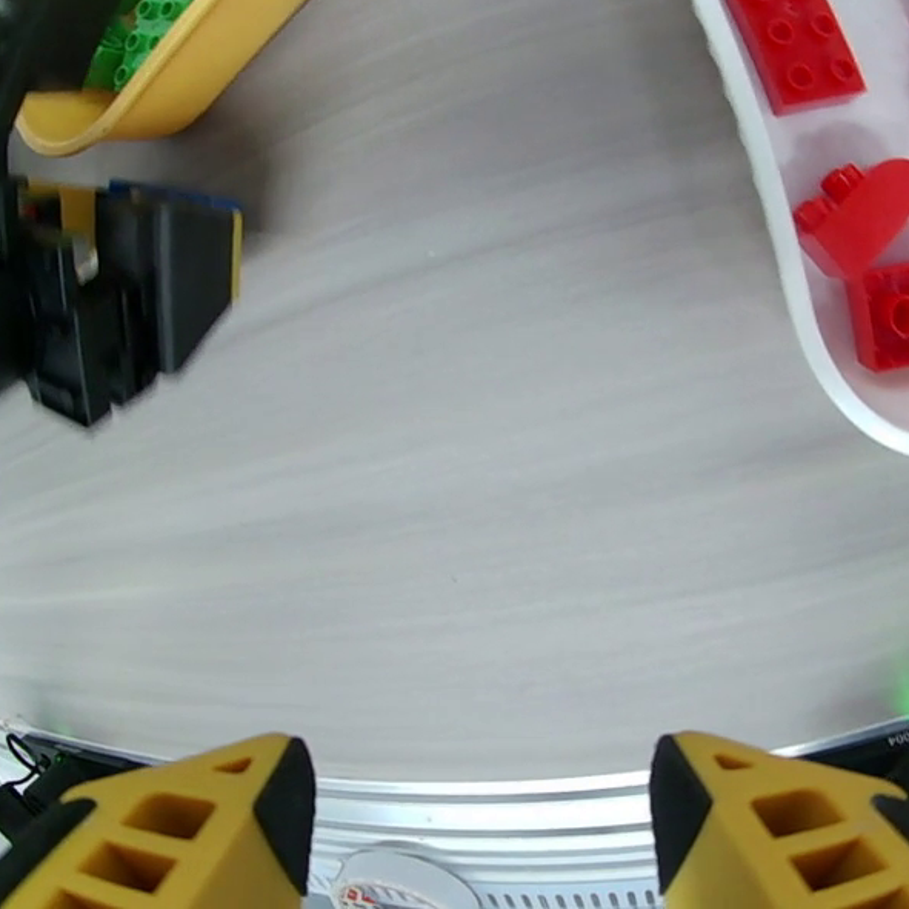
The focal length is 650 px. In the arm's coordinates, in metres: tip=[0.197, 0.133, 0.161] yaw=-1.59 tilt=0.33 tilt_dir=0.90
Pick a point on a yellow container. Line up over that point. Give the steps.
Yellow container: pixel (237, 11)
Going straight down, the gripper lands at: (611, 474)
Error right in the picture ≈ -0.115 m
Error up in the picture ≈ 0.167 m
Picture right, in the arm's axes = (cos(yaw), sin(yaw)) = (cos(-1.59), sin(-1.59)) = (-0.019, -1.000)
Picture up, in the arm's axes = (-sin(yaw), cos(yaw)) = (1.000, -0.019)
Move = error right * picture right + error up * picture up = -0.115 * (-0.019, -1.000) + 0.167 * (1.000, -0.019) = (0.169, 0.112) m
Target = tip + move = (0.197, 0.133) + (0.169, 0.112) = (0.366, 0.245) m
Length of the move = sqrt(0.169^2 + 0.112^2) = 0.203 m
Lined up before the move (within 0.02 m)? 0.203 >= 0.02, so no
